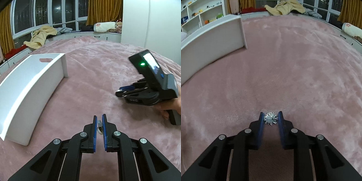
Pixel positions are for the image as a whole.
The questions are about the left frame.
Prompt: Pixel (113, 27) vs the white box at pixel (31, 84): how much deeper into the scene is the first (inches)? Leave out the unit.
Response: 44.2

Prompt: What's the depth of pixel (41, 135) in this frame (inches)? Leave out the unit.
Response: 6.6

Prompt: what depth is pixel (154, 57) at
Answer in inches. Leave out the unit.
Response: 18.3

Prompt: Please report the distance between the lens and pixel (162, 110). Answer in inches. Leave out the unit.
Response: 6.0

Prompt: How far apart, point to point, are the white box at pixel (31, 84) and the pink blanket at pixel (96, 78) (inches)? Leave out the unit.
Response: 8.7

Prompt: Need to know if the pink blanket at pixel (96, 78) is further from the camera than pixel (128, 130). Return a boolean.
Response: True

